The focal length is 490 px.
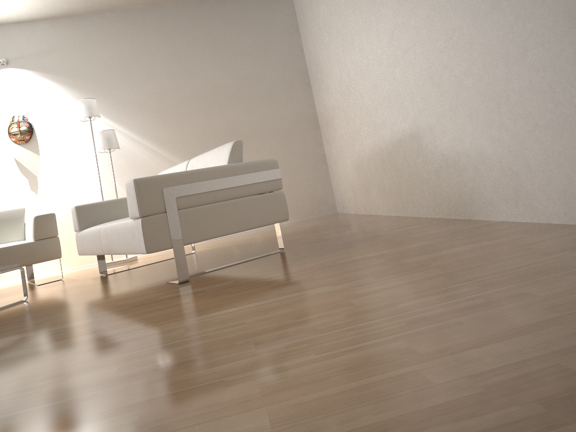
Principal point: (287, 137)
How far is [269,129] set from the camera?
5.77m

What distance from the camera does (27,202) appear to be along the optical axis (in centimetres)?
527

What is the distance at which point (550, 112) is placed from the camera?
1990mm

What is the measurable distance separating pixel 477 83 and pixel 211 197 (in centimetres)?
152

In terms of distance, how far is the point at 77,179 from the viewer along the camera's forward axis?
5374 millimetres

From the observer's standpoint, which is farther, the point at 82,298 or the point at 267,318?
the point at 82,298

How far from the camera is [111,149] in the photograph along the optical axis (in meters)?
5.01

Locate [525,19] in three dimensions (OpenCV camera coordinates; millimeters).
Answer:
(982, -486, 2040)

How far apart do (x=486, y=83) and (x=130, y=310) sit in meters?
1.92

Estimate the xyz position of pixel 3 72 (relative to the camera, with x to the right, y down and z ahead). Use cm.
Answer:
(-313, -71, 542)

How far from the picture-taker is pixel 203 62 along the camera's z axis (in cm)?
576

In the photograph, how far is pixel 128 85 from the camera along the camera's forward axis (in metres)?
5.60

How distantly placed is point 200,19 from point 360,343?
523cm

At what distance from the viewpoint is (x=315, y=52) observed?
5459mm

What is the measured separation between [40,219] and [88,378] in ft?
10.9

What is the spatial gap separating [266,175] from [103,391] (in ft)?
6.23

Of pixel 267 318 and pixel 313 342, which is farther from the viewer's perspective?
pixel 267 318

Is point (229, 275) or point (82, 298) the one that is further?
point (82, 298)

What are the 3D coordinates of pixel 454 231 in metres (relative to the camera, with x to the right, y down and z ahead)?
(0.83, 0.47, 2.44)

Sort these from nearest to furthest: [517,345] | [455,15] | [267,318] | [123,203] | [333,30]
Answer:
[517,345] → [267,318] → [455,15] → [123,203] → [333,30]

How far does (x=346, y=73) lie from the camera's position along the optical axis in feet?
14.8

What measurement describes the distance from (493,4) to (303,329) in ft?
5.59

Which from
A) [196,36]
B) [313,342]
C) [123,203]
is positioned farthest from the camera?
[196,36]
